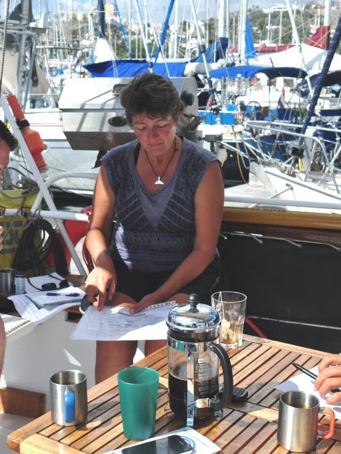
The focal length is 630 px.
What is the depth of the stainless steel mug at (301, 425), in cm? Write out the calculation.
Endpoints: (297, 390), (298, 453)
Real size ≈ 13.5 cm
Size in the image = √((298 - 297)² + (453 - 390)²) = 63 px
Distance from the camera = focal length · real size / size in the image = 630 · 13.5 / 63 = 135.0 cm
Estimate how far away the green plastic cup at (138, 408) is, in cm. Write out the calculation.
Endpoints: (137, 366), (137, 441)
Real size ≈ 16.2 cm
Size in the image = 441 - 366 = 75 px
Distance from the camera = focal length · real size / size in the image = 630 · 16.2 / 75 = 136.1 cm
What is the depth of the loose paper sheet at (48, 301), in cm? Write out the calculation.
Endpoints: (20, 317), (80, 288)
Real size ≈ 29.2 cm
Size in the image = √((80 - 20)² + (317 - 288)²) = 67 px
Distance from the camera = focal length · real size / size in the image = 630 · 29.2 / 67 = 274.6 cm
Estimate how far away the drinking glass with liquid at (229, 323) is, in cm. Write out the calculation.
Endpoints: (231, 291), (225, 348)
Real size ≈ 17.8 cm
Size in the image = √((231 - 225)² + (348 - 291)²) = 57 px
Distance from the camera = focal length · real size / size in the image = 630 · 17.8 / 57 = 196.7 cm
